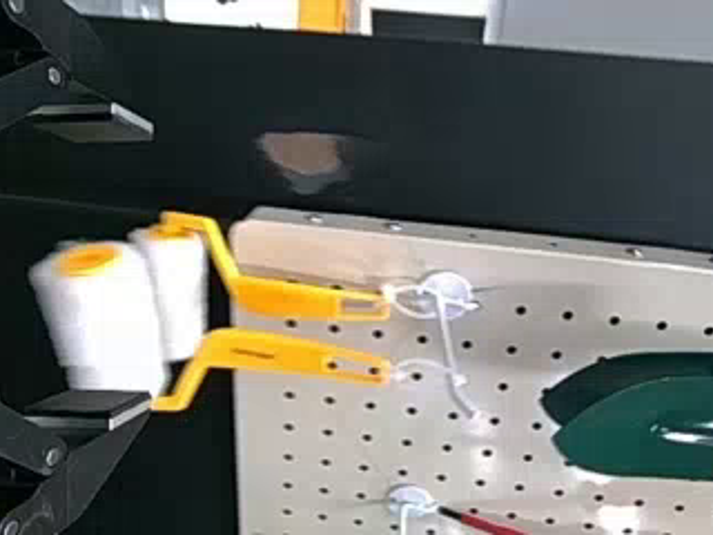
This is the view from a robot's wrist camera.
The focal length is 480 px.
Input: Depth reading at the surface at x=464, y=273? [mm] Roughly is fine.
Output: The depth is 296 mm.
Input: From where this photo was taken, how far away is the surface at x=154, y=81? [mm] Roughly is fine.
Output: About 319 mm.
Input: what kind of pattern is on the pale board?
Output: it has rows of small dark round holes.
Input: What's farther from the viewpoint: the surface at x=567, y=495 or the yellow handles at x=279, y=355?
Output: I think the surface at x=567, y=495.
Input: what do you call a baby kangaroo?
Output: a baby kangaroo is called a joey.
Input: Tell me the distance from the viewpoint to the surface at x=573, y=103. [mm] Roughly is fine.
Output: About 293 mm.
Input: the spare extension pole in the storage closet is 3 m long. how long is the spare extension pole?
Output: the spare extension pole is 3 m long.
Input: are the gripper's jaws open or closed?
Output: they're wide open
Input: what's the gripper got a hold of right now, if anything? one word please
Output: nothing
